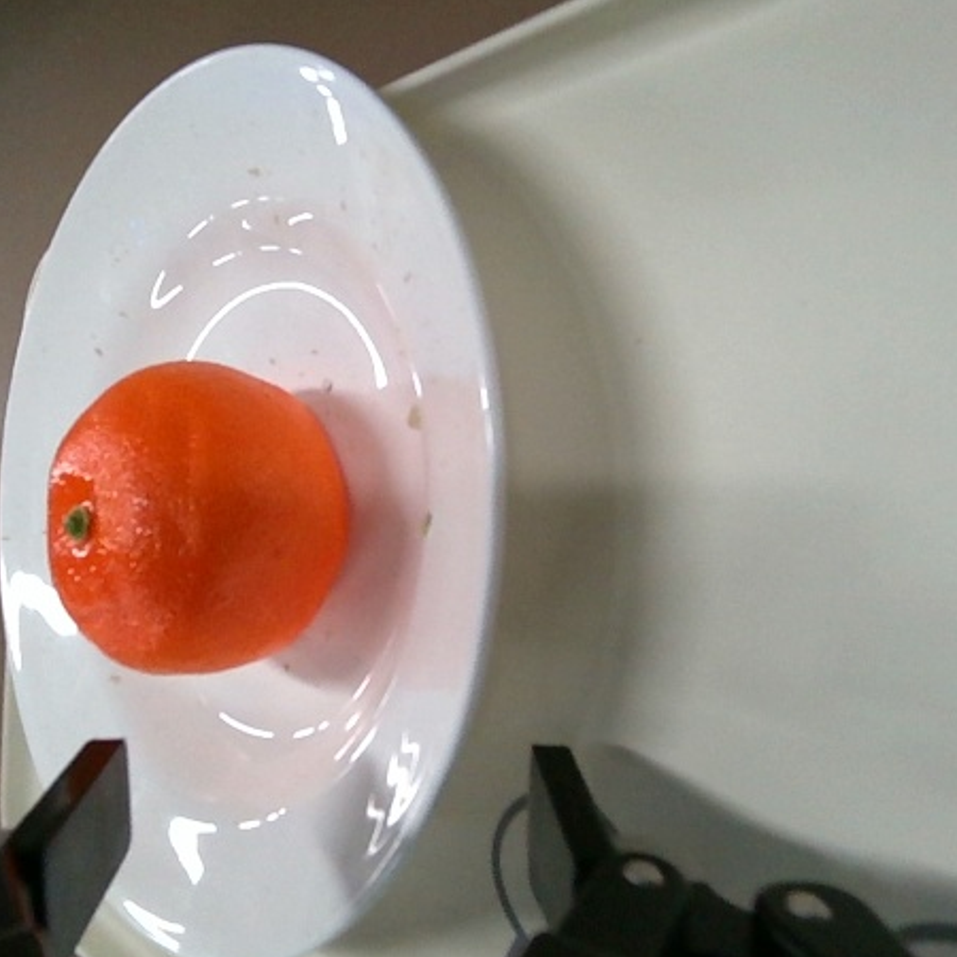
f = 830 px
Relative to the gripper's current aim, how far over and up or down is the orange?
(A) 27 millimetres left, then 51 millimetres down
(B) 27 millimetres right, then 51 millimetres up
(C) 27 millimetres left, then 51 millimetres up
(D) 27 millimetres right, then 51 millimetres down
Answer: (C) 27 millimetres left, then 51 millimetres up
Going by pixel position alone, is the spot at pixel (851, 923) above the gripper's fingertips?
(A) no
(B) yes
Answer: (A) no
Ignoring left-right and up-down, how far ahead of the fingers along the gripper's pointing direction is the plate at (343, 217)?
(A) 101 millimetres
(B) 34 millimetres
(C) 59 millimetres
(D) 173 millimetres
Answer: (B) 34 millimetres
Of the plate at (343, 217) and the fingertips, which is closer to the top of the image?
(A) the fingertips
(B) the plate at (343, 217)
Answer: (B) the plate at (343, 217)
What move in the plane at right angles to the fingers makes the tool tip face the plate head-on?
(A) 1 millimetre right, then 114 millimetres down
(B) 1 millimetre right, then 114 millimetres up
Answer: (B) 1 millimetre right, then 114 millimetres up
